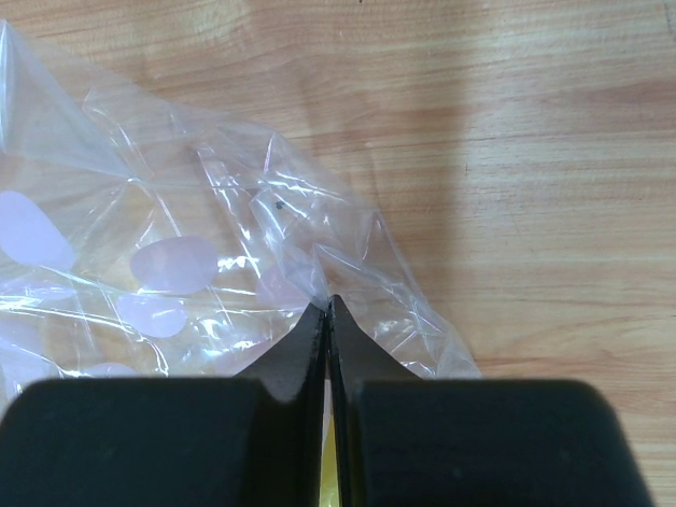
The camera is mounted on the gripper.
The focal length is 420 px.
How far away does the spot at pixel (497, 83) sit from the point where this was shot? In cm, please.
11.6 centimetres.

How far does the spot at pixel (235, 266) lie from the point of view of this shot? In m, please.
0.154 metres.

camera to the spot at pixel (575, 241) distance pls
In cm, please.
13.2 centimetres.

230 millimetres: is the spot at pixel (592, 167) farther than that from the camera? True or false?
False.

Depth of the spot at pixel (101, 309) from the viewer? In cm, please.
17.4 centimetres.

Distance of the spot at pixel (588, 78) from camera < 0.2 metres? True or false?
True.

